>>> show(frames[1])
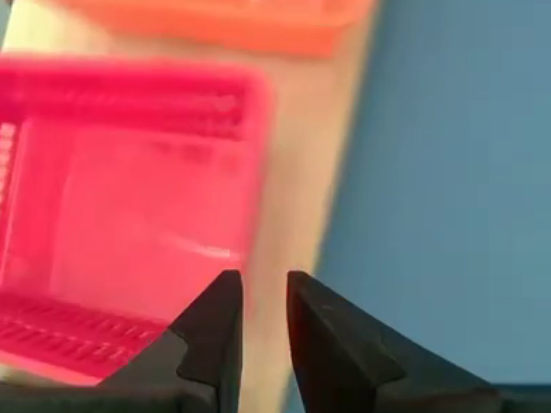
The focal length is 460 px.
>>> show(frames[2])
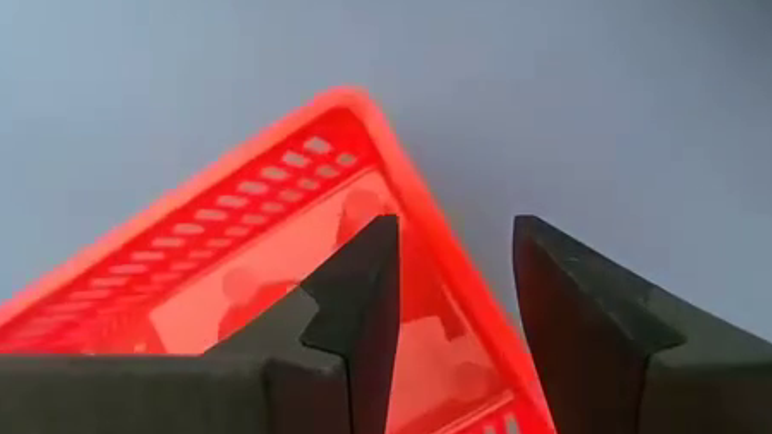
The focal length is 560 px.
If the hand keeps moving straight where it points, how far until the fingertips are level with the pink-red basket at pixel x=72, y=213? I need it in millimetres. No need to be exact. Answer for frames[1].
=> Estimated 119 mm.
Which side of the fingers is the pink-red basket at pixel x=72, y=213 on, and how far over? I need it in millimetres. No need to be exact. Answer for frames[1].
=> It's 86 mm left.
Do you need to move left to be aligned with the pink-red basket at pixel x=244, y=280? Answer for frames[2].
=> yes
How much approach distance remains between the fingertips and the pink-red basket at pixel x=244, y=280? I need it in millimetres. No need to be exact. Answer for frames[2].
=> 61 mm or so.
